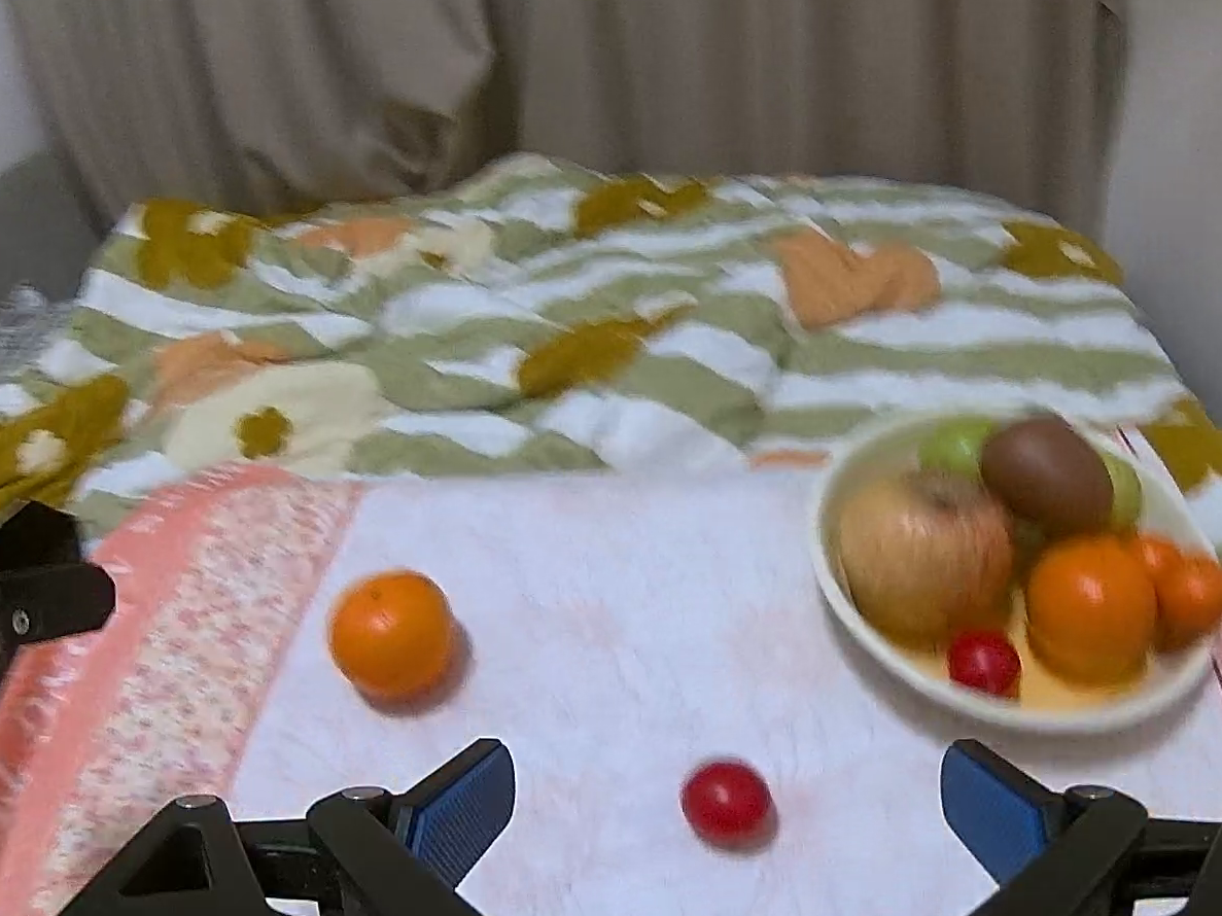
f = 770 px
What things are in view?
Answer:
A bowl of fruit, loose fruit, patterned fabrics, a curtain and a gripper
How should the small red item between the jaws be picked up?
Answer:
Close the jaws slowly and grip it gently so it isn't squashed and doesn't roll away.
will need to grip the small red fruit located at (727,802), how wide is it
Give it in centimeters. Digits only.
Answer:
3.3
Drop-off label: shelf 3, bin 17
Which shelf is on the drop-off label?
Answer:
Shelf 3
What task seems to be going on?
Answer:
Picking up fruit, perhaps to put in the bowl
